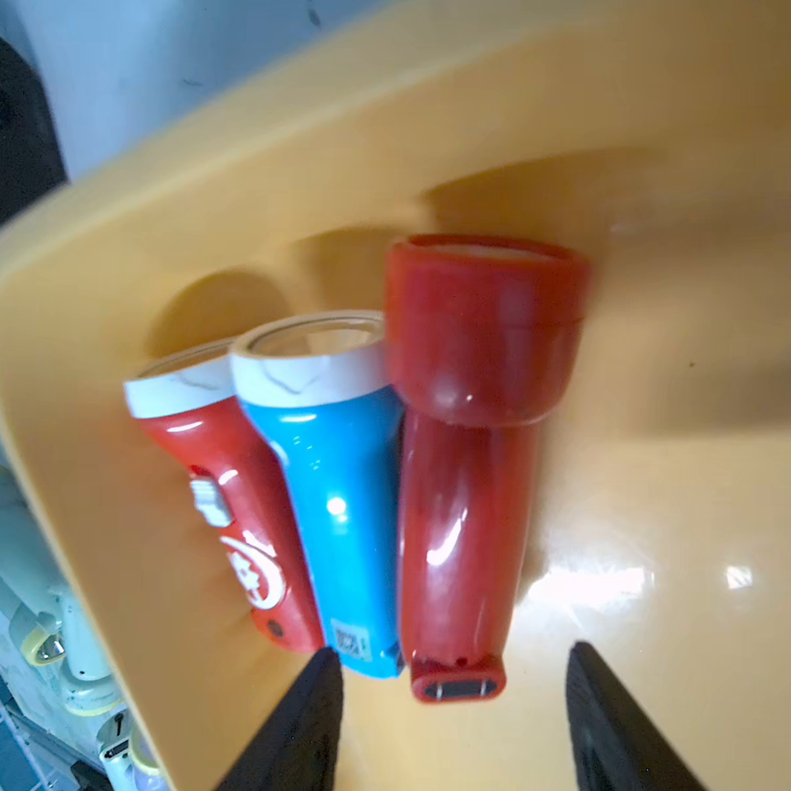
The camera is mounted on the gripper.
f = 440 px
I'd like the distance from the camera to the plain red flashlight at 460,479. Measure in cm.

About 10.7 centimetres.

sideways + vertical offset from gripper axis to the plain red flashlight at 460,479
Measure in cm.

Right 0.4 centimetres, up 2.6 centimetres.

